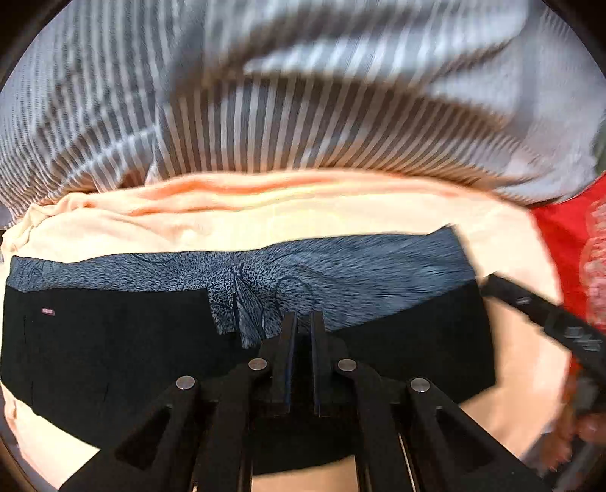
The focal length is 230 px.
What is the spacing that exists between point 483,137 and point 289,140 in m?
0.205

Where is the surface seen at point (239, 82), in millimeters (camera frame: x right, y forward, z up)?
(-49, 134, 131)

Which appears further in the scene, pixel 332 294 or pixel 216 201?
pixel 216 201

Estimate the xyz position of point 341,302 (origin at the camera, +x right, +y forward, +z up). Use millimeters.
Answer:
(25, 155, -31)

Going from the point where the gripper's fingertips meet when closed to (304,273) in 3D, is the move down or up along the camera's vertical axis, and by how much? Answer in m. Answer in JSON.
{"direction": "up", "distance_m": 0.024}

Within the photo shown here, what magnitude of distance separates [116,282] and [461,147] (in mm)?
358

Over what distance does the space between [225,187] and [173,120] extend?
3.46 inches

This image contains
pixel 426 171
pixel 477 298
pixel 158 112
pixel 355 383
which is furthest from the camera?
pixel 426 171

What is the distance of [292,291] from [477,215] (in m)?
0.278

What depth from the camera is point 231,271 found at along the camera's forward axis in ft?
0.572

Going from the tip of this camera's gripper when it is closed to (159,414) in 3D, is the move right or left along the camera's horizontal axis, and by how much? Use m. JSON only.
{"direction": "left", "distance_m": 0.043}

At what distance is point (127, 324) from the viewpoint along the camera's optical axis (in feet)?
0.507

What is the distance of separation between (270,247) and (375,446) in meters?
0.165

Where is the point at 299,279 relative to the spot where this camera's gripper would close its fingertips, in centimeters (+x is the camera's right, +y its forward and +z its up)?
(-0.3, 3.0, 2.0)

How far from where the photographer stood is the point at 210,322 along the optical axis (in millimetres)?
170

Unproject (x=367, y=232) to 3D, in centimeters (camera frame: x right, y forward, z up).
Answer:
(6.3, 22.9, 2.6)

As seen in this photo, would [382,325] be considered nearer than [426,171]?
Yes

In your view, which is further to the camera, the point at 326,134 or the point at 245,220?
the point at 245,220

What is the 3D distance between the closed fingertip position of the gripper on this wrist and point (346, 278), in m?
0.048

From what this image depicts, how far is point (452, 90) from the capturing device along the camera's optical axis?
0.395 feet

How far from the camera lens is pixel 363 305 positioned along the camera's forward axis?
0.156 meters

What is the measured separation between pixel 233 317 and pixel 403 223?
19.5cm

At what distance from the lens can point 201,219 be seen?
8.70 inches

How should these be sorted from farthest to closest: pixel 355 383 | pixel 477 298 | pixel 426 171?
1. pixel 426 171
2. pixel 477 298
3. pixel 355 383

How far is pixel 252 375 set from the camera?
0.070 meters

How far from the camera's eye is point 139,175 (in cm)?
18.0

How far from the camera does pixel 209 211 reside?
0.732ft
